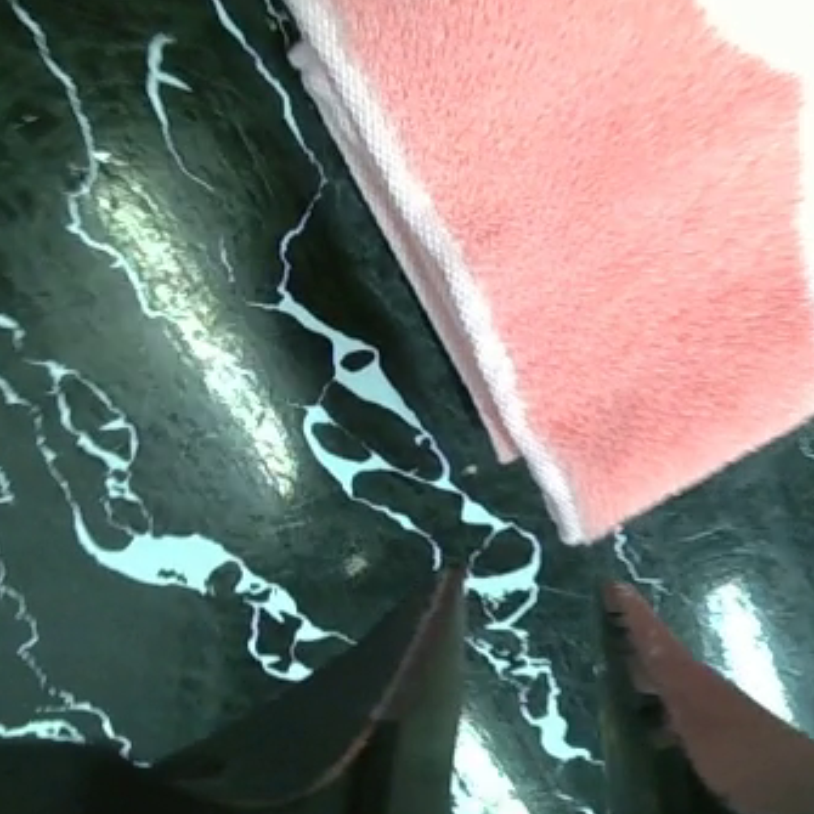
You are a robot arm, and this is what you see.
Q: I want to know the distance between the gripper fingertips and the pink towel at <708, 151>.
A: 9.2 cm
